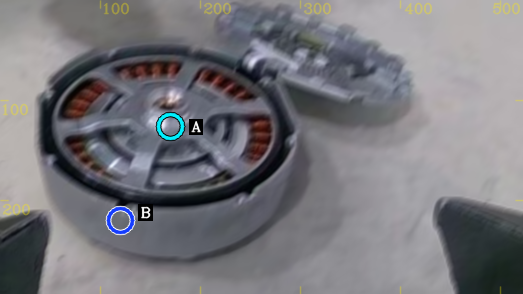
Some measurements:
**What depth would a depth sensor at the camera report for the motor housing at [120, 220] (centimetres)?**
18.1 cm.

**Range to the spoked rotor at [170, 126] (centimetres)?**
20.7 cm.

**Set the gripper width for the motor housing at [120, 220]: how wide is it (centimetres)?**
8.9 cm.

